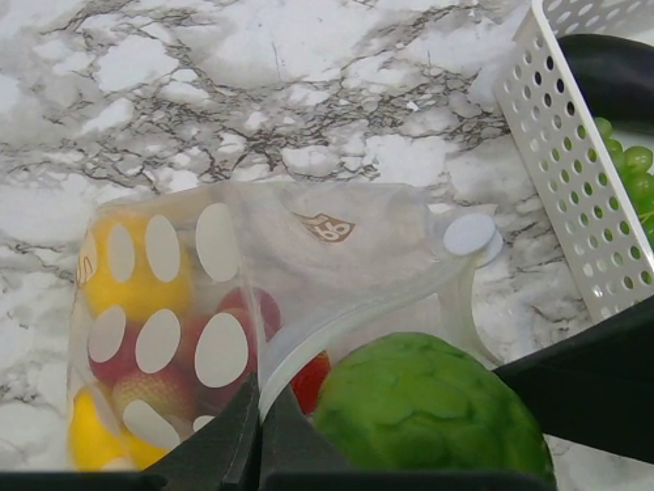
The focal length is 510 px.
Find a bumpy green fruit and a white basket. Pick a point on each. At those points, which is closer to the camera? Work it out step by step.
Bumpy green fruit: at (410, 402), depth ≈ 13.8 cm
White basket: at (616, 271), depth ≈ 29.7 cm
Depths: 13.8 < 29.7
Closer to the camera: bumpy green fruit
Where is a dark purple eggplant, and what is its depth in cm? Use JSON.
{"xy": [640, 85], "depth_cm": 31.7}
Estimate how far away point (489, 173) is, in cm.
35.9
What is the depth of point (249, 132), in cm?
36.1
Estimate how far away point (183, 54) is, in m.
0.367
